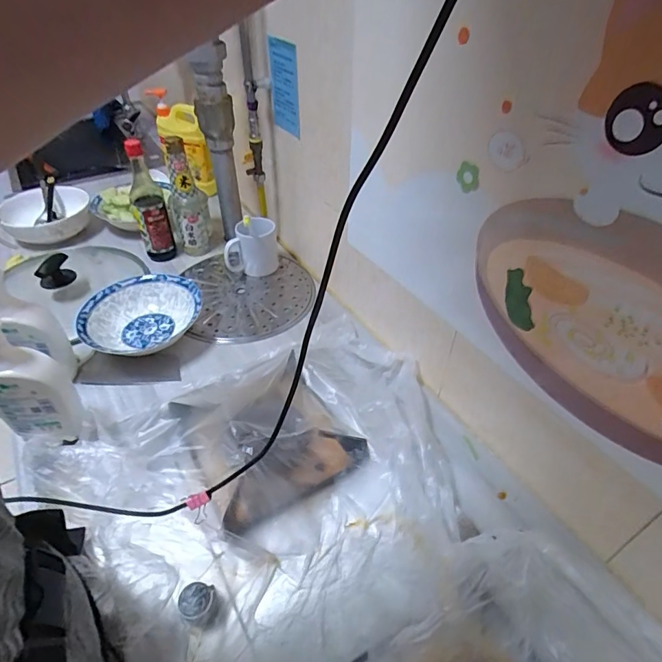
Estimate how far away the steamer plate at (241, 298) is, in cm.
92.2
